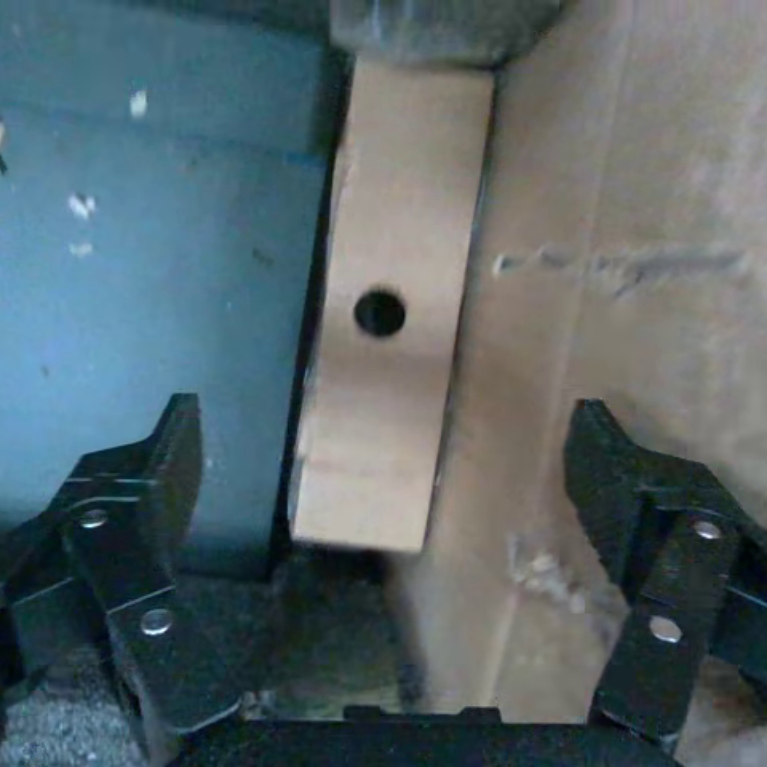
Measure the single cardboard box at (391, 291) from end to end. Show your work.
True size ≈ 18.0 cm
Endpoints: (356, 547), (422, 69)
Apparent size = √((422 − 356)² + (547 − 69)²) = 483 px
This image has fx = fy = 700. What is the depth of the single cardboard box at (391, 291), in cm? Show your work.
Depth = focal length × true size ÷ apparent size = 700 × 18.0 ÷ 483 = 26.1 cm
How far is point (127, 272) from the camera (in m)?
0.305
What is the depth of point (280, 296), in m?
0.316
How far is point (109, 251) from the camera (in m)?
0.302
